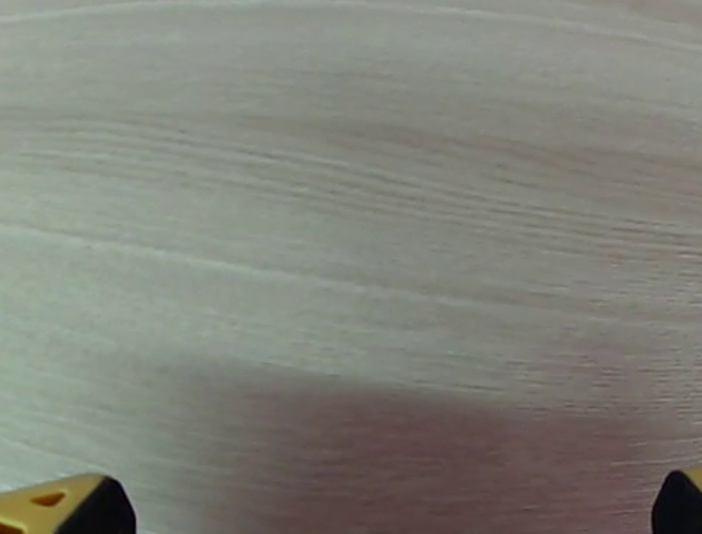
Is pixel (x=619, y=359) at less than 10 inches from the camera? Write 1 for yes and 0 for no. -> 1
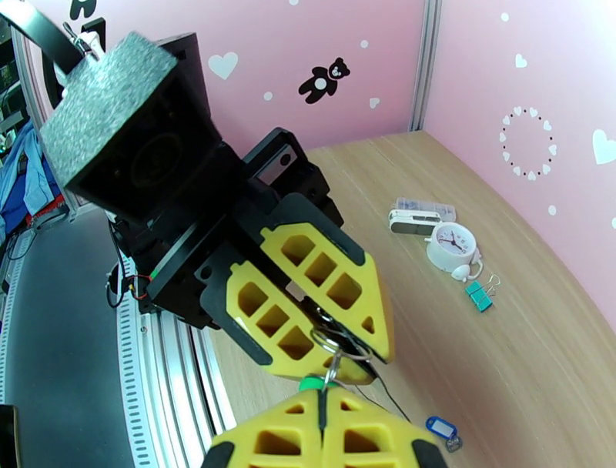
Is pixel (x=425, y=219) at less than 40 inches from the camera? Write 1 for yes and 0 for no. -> 1
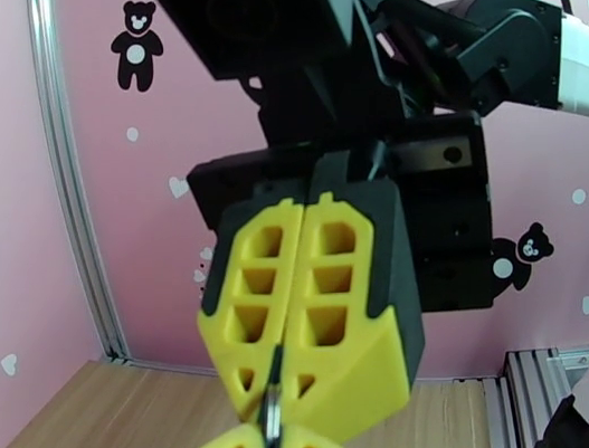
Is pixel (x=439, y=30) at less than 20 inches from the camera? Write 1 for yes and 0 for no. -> 1
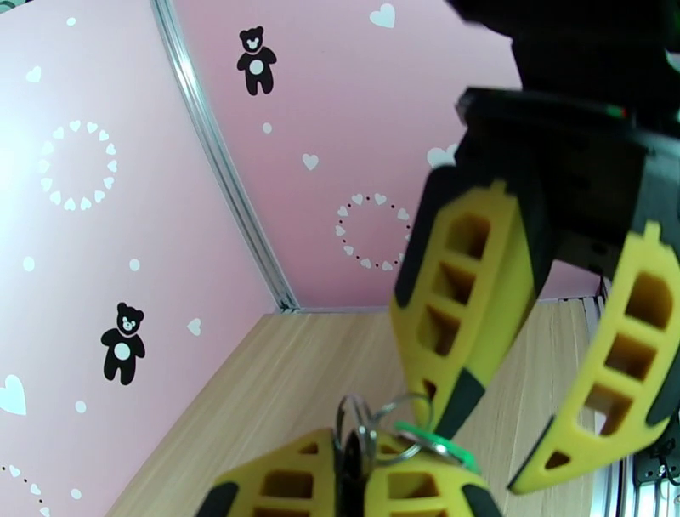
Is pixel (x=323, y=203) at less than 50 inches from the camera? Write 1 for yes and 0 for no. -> 1
